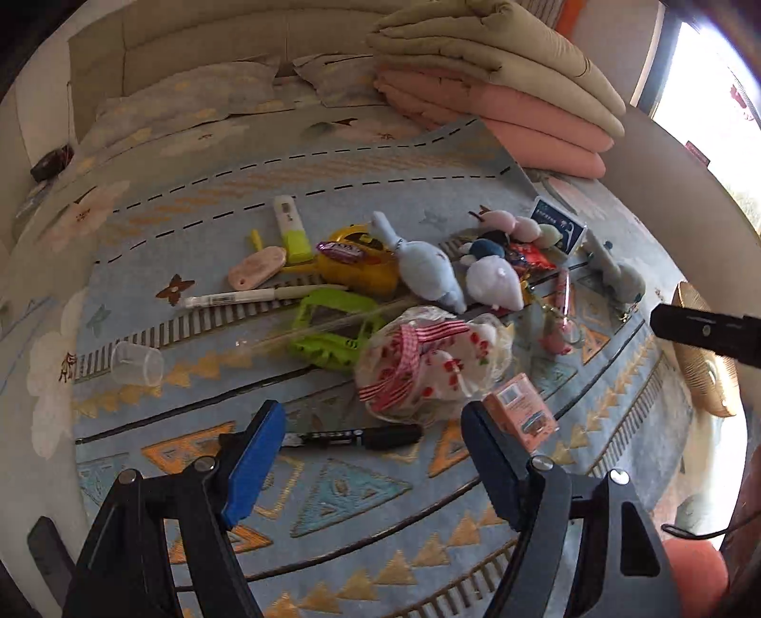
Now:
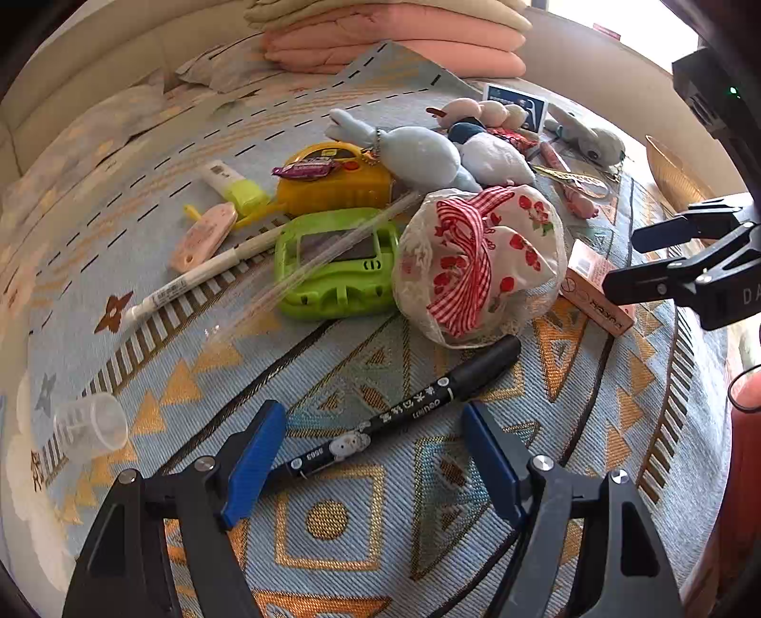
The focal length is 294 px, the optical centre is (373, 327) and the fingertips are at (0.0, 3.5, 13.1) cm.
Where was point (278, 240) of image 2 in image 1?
[303, 299]
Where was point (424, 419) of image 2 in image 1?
[340, 448]
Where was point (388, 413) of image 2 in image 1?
[318, 434]
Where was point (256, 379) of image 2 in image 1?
[256, 383]
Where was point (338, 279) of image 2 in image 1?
[326, 345]
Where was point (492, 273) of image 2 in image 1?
[418, 381]
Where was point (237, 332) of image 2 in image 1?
[256, 350]
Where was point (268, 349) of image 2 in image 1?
[270, 367]
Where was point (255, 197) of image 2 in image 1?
[302, 253]
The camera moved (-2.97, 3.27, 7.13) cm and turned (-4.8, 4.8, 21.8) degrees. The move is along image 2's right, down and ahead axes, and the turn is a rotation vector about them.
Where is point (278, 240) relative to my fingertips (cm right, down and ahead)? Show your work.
In image 1: (303, 299)
Lens distortion: too large to triangulate
Depth by eye ≈ 14.9 cm
Right of the camera ≈ -5.2 cm
Down from the camera ≈ -4.7 cm
From the fingertips = (right, down, depth) - fingertips = (-5.2, -4.7, 14.9) - (0.0, 3.5, 13.1) = (-5.2, -8.2, 1.8) cm
Would the fingertips close on that exact spot? no
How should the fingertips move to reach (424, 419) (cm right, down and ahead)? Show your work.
In image 1: (340, 448)
Lens distortion: small
Without the rotation = (340, 448) rotated by (4.8, -4.8, -21.8) degrees = (359, 429)
Shift in x = 359 - 424 = -65 px
Pixels from centre = 359 - 373 = -14 px
Depth = (focal length * move right - pixels from centre * move ahead) / shift = (294 * (-2.97) - (-14) * 7.13) / (-65) = (-873.18 - (-99.82)) / (-65) = -773.36 / (-65) = 11.9 cm
Right of the camera ≈ 2.2 cm
Down from the camera ≈ 3.9 cm
From the fingertips = (right, down, depth) - fingertips = (2.2, 3.9, 11.9) - (0.0, 3.5, 13.1) = (2.2, 0.4, -1.2) cm
Would the fingertips close on that exact spot? maybe
